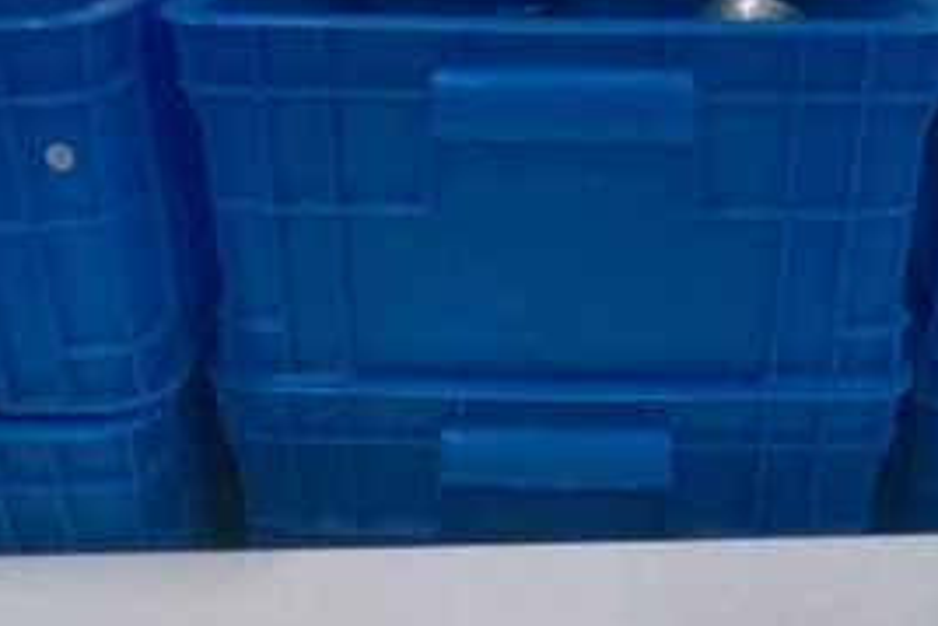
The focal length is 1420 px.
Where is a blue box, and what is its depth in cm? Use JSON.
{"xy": [610, 190], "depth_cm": 58.0}
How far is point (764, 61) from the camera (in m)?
0.55
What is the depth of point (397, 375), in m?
0.63
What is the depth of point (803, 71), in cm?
55.4
